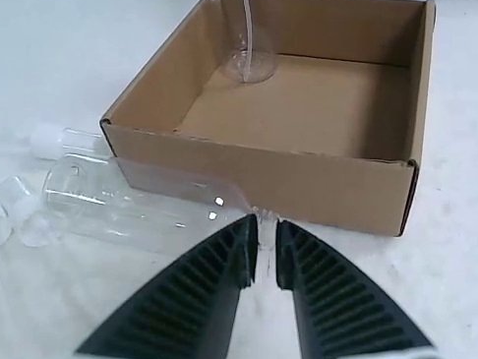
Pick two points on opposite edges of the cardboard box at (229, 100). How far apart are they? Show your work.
True span ≈ 16.9 cm
Opposite edges: (124, 91), (423, 119)
Span in the image = √((423 − 124)² + (119 − 91)²) = 300 px
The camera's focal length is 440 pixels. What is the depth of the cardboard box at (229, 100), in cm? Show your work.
Distance = focal length × true span ÷ span in the image = 440 × 16.9 ÷ 300 = 24.8 cm
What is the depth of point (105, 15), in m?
0.441
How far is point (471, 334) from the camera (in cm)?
21.4
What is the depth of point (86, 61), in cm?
38.3
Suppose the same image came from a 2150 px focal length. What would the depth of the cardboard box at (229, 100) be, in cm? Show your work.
Distance = focal length × true span ÷ span in the image = 2150 × 16.9 ÷ 300 = 121.1 cm
